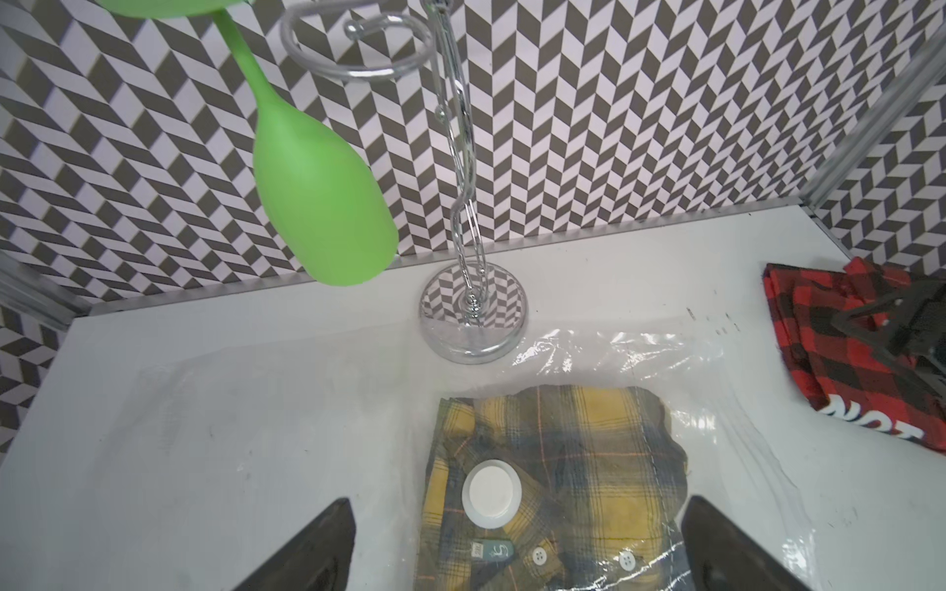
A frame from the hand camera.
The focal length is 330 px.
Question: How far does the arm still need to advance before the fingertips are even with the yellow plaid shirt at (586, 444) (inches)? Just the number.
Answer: 6.2

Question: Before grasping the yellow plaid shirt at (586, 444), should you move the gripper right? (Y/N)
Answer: Y

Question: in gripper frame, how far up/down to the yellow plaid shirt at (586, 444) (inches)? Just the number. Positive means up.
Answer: -6.1

